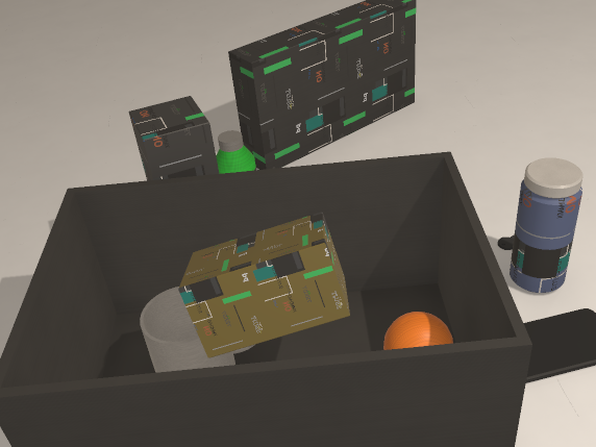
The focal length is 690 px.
Determine whether the box at x=324, y=78 is positioned farther from the camera than the jar at x=545, y=224. Yep
distance camera the surface at x=238, y=353
Use centimetres. Number only. 71.5
I'd like the distance from the camera to the surface at x=481, y=427. Use centimetres. Number only. 52.5
How far away from the viewer does the surface at x=162, y=362 sit in centimetres? Number only. 63.8
So which is further, the surface at x=407, y=213 or the surface at x=7, y=216? surface at x=7, y=216
The surface at x=423, y=417 — depth in centimetres? Number only. 51.4
